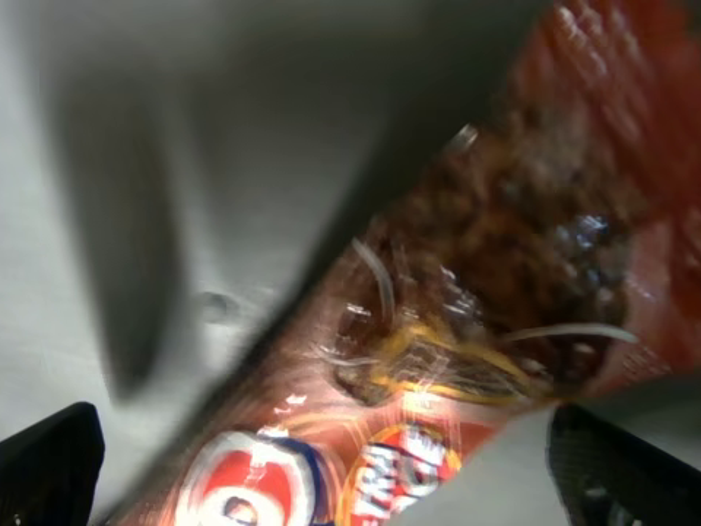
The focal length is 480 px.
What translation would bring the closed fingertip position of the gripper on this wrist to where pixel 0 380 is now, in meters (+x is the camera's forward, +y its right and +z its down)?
(0.010, -0.075, -0.007)

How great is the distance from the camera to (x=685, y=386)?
0.09 m

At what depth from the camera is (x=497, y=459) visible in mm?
101

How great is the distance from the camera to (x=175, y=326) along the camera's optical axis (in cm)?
9.5

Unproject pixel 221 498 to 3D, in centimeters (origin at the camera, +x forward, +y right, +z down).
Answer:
(9.1, -2.5, 4.6)

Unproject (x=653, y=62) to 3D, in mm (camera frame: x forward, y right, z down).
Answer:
(68, 42, -28)

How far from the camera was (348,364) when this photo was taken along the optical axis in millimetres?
83

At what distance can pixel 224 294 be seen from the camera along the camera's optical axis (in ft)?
0.30

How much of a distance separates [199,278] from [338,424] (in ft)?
0.12

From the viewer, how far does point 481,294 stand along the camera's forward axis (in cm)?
7.8

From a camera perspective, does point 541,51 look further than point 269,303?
No

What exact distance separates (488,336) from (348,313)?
0.02m

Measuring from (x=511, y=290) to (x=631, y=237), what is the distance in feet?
0.06

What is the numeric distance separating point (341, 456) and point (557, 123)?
0.07 m

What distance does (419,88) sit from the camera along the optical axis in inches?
2.86

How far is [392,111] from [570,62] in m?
0.03

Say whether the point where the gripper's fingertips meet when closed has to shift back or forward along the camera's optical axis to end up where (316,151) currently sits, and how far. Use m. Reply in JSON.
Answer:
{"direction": "back", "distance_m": 0.017}

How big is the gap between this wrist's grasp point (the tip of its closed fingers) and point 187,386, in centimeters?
3.0

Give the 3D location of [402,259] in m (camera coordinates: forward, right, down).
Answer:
(0.078, 0.008, -0.001)

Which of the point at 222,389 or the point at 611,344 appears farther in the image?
the point at 222,389

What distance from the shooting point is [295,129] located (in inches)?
3.01

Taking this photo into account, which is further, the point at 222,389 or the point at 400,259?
the point at 222,389

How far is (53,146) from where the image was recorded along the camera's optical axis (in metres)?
0.08

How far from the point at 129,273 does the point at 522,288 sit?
0.236 feet

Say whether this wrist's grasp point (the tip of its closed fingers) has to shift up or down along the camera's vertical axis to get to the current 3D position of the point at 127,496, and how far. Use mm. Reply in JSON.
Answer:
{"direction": "down", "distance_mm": 26}
